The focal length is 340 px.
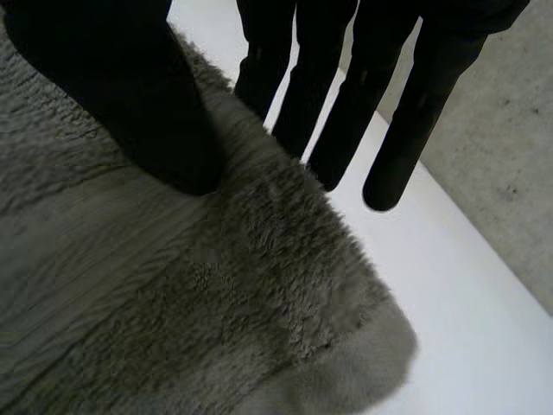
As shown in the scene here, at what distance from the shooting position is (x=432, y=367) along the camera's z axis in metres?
0.221

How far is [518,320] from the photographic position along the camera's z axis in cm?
38.3

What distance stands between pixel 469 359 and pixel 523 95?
42.9 cm

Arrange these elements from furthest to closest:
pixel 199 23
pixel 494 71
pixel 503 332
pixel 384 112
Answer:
pixel 384 112, pixel 494 71, pixel 199 23, pixel 503 332

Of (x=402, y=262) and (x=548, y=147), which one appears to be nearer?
(x=402, y=262)

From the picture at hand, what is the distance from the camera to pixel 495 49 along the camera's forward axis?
20.33 inches

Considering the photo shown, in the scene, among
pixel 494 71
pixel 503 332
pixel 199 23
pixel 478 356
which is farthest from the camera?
pixel 494 71

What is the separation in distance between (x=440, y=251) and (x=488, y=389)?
0.517 ft

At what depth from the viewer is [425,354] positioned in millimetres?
227

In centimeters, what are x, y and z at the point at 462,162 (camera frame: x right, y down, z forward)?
(30.9, -7.0, 55.3)

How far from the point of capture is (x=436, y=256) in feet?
1.171

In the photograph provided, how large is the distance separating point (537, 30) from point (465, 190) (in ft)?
0.803

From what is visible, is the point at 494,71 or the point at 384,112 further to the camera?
the point at 384,112

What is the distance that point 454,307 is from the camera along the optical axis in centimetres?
30.0

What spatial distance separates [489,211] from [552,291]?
0.453 feet

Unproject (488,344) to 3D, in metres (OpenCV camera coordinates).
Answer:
(0.186, 0.121, 0.291)

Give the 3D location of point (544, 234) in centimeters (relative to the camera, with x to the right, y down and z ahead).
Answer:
(39.2, 4.3, 48.7)

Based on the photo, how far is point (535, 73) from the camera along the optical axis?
48.6cm

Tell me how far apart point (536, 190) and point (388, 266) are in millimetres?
360

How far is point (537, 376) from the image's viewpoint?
0.309 metres

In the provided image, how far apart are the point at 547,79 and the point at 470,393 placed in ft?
1.543

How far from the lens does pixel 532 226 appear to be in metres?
0.495

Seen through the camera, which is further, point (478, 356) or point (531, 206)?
point (531, 206)
